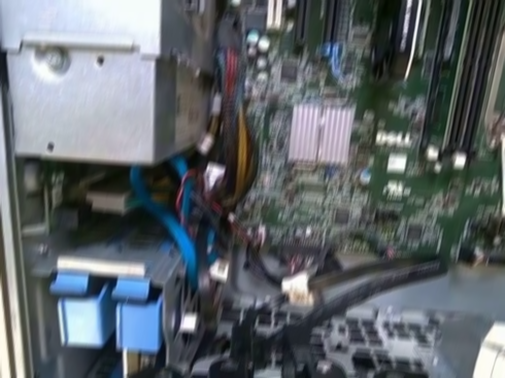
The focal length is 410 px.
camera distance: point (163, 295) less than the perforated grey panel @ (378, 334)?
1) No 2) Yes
2
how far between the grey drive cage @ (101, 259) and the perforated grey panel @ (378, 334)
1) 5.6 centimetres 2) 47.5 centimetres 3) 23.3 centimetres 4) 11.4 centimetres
3
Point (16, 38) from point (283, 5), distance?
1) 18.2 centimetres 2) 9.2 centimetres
1
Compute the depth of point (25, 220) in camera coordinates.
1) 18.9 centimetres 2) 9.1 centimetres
1
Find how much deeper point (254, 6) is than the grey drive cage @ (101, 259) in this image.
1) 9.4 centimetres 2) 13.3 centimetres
1
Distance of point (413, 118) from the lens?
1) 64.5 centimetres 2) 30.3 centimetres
2
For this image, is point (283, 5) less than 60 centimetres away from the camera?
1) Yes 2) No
1
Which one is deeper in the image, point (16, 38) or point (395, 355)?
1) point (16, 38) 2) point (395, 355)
2
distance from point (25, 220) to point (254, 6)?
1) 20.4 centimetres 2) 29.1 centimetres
1
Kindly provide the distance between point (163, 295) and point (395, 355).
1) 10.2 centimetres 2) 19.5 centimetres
2
